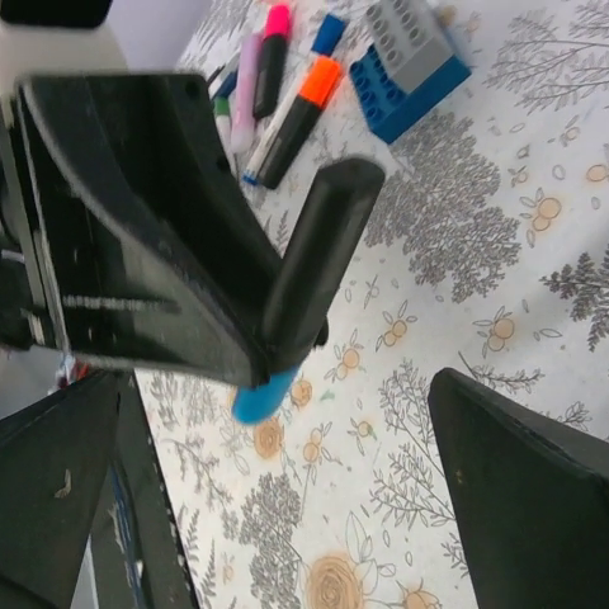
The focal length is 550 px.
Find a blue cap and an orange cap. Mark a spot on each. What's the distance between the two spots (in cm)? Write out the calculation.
Blue cap: at (329, 34), depth ≈ 42.0 cm
Orange cap: at (325, 72), depth ≈ 40.7 cm
Difference across the image ≈ 3.6 cm
Depth difference = 42.0 - 40.7 = 1.3 cm
Straight-line distance = √(difference across the image² + depth difference²) = √(3.6² + 1.3²) = 3.8 cm
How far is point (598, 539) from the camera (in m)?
0.07
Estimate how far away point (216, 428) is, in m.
0.41
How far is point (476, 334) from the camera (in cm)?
26.6
